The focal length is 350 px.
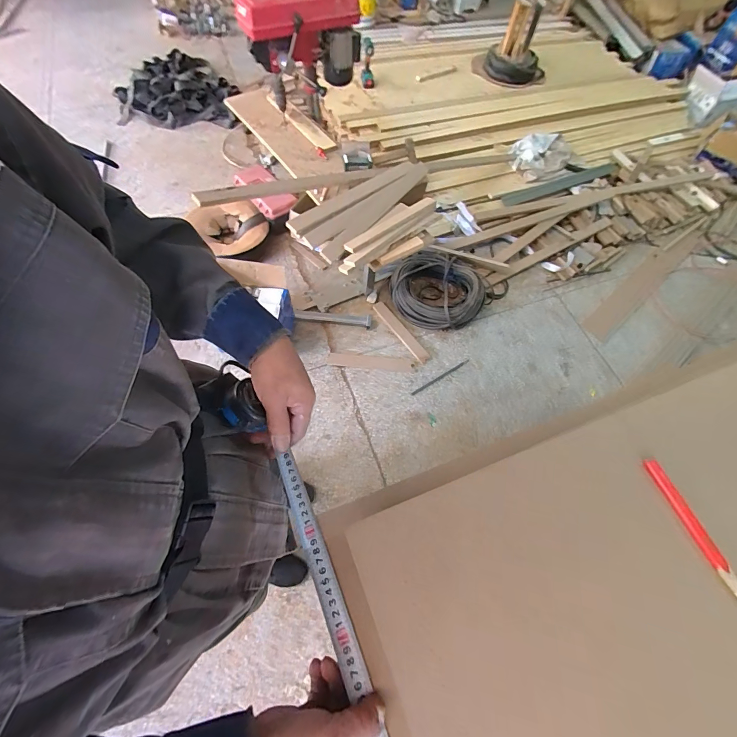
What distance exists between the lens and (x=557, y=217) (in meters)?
1.97

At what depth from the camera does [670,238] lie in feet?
6.60

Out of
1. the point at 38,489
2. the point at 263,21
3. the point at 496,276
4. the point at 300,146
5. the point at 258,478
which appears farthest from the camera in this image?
the point at 496,276

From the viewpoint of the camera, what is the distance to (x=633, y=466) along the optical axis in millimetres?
370

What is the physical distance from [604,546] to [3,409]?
469 millimetres

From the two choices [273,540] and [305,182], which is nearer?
[273,540]

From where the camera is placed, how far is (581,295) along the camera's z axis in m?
1.84

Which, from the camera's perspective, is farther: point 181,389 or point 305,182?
point 305,182

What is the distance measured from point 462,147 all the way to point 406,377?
166.5 centimetres

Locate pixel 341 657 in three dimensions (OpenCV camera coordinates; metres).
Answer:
(-0.026, 0.274, 0.331)

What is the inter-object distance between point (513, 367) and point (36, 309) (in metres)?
1.69

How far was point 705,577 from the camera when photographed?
1.063 ft

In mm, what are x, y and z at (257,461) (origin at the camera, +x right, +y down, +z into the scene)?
(-145, 122, 457)

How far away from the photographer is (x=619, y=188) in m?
2.10

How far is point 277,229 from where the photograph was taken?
1878mm

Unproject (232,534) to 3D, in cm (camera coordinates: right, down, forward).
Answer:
(-14.5, 17.7, 37.2)

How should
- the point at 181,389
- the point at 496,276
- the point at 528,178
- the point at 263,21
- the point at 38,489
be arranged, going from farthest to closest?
1. the point at 528,178
2. the point at 496,276
3. the point at 263,21
4. the point at 181,389
5. the point at 38,489

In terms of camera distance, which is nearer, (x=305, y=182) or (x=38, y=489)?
(x=38, y=489)

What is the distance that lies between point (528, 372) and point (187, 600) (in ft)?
5.22

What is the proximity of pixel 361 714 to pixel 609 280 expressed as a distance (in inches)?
86.90

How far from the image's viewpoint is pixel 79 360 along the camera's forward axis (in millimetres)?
185

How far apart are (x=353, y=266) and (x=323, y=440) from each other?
0.69 m

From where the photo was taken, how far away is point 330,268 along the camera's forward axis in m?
1.86
